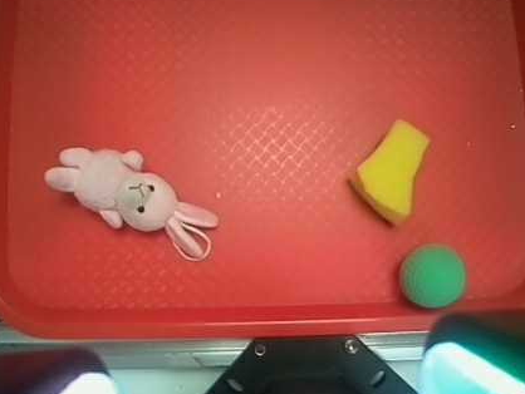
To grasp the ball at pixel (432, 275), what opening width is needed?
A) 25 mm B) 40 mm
B
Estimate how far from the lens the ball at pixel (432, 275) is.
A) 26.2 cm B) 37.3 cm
A
